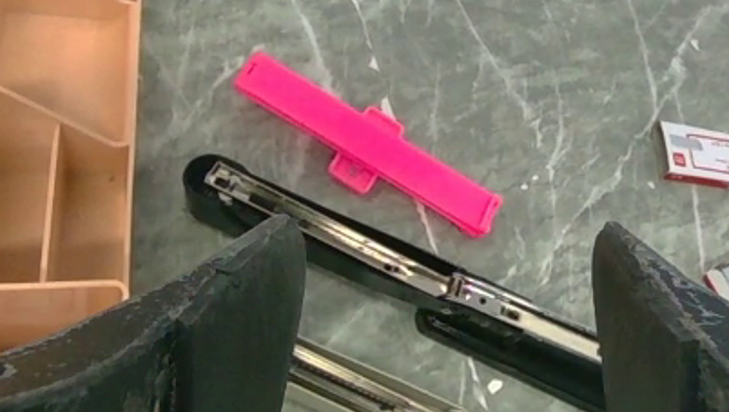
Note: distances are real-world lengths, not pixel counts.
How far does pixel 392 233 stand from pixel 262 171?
7.7cm

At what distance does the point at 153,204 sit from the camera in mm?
406

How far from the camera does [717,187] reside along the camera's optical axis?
504mm

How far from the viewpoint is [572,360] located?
40.3 centimetres

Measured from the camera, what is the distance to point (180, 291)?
10.9 cm

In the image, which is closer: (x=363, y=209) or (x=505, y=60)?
(x=363, y=209)

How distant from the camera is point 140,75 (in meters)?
0.43

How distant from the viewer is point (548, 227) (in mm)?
459

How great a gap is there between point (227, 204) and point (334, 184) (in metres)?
0.07

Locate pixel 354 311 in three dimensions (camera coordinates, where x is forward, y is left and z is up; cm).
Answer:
(40.9, 0.3, -5.3)

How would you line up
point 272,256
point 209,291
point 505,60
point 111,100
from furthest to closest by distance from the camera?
point 505,60
point 111,100
point 272,256
point 209,291

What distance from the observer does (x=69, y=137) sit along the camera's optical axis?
354 mm

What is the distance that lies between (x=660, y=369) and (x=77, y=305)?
252mm

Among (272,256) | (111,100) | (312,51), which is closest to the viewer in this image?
(272,256)

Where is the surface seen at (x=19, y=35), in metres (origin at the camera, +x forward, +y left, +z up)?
(0.394, 0.163, 0.082)

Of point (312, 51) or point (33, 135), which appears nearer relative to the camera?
point (33, 135)

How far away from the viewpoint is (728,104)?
1.771ft

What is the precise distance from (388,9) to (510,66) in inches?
3.41

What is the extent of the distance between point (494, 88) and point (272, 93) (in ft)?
0.48

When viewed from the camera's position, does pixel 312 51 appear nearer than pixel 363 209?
No

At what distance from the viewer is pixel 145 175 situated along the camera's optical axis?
41.1 cm

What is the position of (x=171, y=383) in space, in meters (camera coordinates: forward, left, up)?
(0.090, 0.020, -0.019)

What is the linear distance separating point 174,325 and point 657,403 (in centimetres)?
5.9
